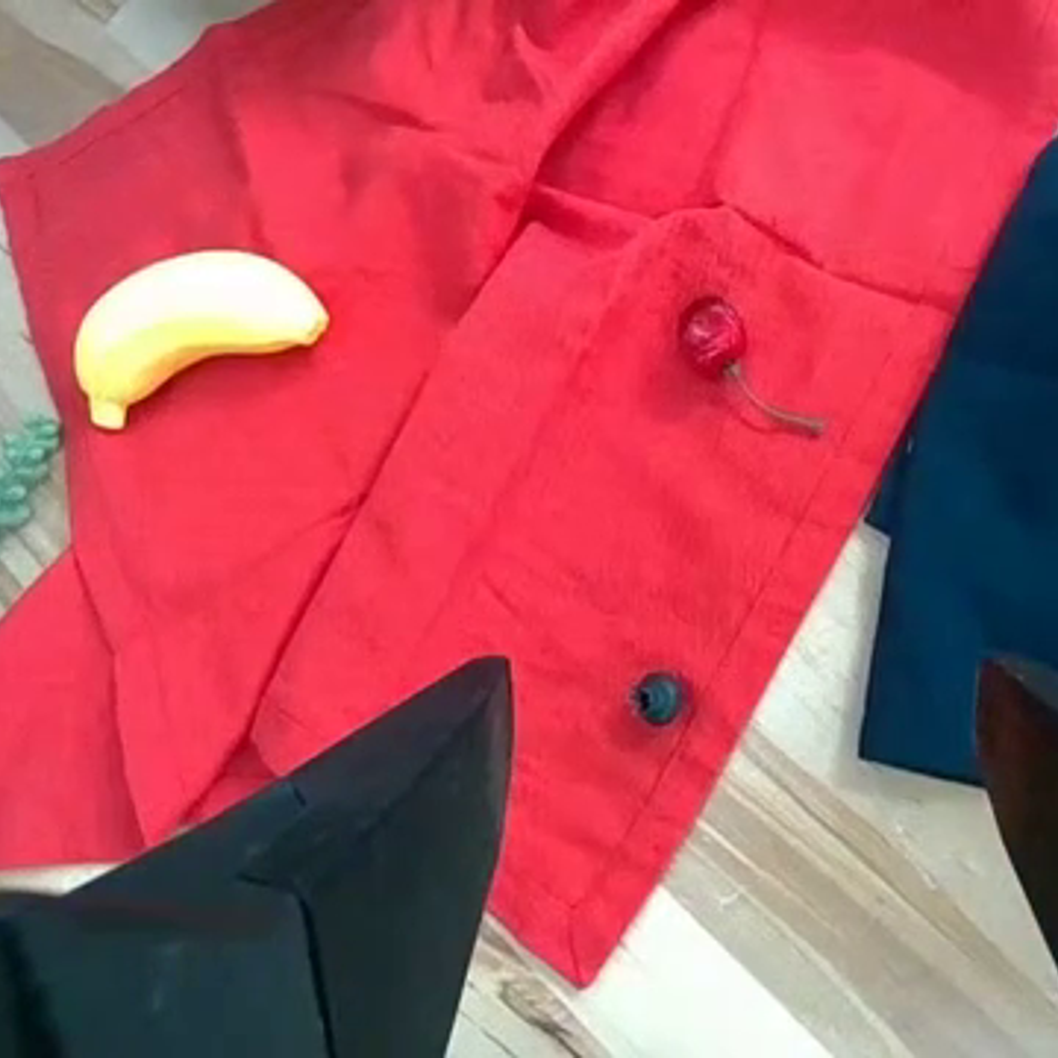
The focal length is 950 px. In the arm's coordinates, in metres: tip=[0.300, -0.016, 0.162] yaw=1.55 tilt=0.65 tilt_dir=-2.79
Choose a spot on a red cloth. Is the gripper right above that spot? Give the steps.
Red cloth: at (586, 442)
Where the gripper would land: (861, 733)
Error right in the picture ≈ -0.080 m
Error up in the picture ≈ 0.088 m
Picture right, in the arm's axes = (cos(yaw), sin(yaw)) = (cos(1.55), sin(1.55)) = (0.021, 1.000)
Picture up, in the arm's axes = (-sin(yaw), cos(yaw)) = (-1.000, 0.021)
Move = error right × picture right + error up × picture up = -0.080 × (0.021, 1.000) + 0.088 × (-1.000, 0.021) = (-0.090, -0.078) m
New position = tip + move = (0.300, -0.016) + (-0.090, -0.078) = (0.210, -0.094) m
Length of the move = √((-0.090)² + (-0.078)²) = 0.119 m
Lined up (within 0.02 m)? 0.119 ≥ 0.02, so no
